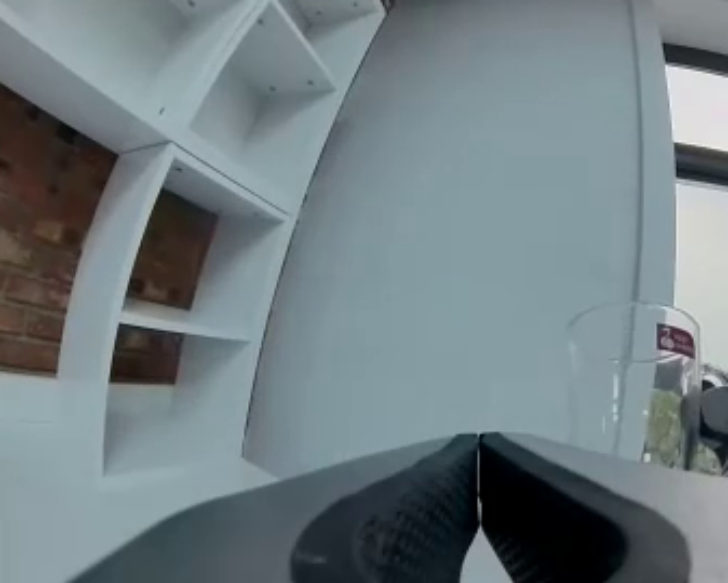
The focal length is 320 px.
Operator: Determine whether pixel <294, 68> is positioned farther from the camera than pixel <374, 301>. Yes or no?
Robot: No.
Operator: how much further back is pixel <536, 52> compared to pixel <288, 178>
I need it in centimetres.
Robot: 14.1 cm.
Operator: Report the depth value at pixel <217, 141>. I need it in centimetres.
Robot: 77.2 cm.
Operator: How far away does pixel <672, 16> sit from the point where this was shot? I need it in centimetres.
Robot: 71.5 cm.
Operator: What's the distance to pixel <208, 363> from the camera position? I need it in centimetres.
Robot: 72.6 cm.
